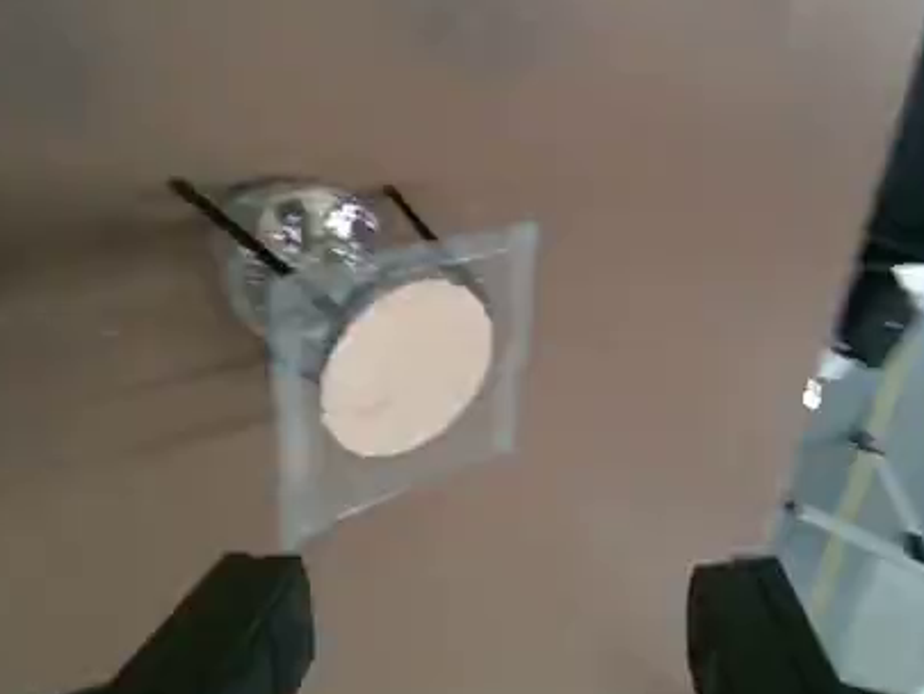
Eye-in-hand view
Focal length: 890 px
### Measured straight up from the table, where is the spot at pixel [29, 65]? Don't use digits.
Zero inches

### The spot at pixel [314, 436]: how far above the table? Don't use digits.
Five inches

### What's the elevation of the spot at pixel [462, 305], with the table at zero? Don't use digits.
Five inches

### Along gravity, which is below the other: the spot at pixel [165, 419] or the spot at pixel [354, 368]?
The spot at pixel [165, 419]

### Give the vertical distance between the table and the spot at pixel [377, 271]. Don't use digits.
Five inches

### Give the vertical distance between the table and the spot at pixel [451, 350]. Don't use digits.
Five inches

